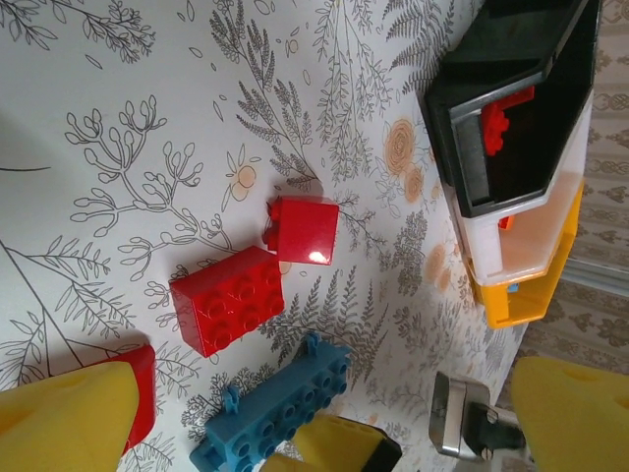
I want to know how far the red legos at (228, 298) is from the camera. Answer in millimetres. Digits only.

168

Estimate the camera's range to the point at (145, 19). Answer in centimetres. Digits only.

13.4

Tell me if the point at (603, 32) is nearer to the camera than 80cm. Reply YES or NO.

YES

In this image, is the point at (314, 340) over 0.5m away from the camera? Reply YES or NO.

NO

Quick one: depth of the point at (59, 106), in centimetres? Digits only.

12.2

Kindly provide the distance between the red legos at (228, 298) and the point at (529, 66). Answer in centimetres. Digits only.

23.4

